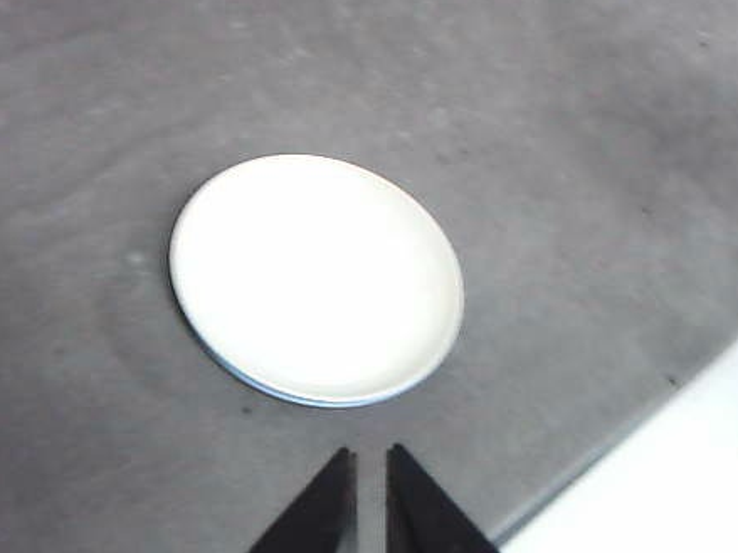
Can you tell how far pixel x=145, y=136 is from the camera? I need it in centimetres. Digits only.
59.2
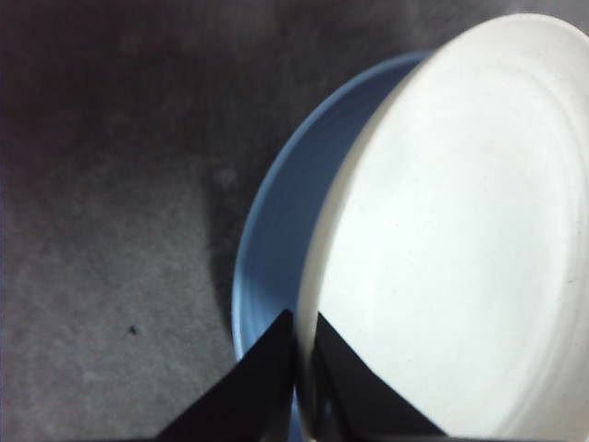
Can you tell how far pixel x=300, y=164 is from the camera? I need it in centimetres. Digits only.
18.3
